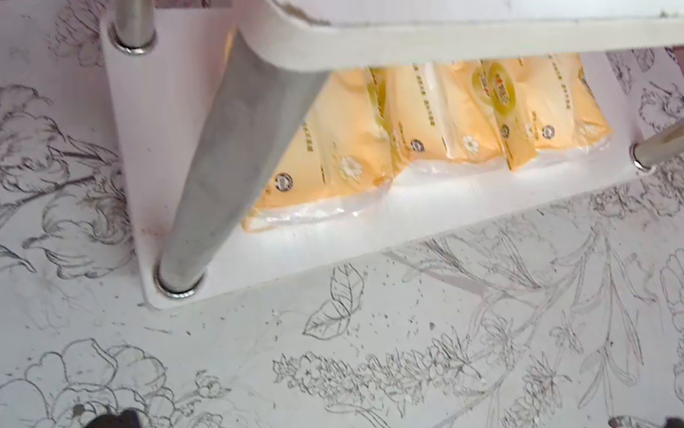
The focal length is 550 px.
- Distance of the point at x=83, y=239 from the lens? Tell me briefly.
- In this image, the depth of the point at x=83, y=239 is roughly 408 mm.
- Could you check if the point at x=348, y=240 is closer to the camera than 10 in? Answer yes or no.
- No.
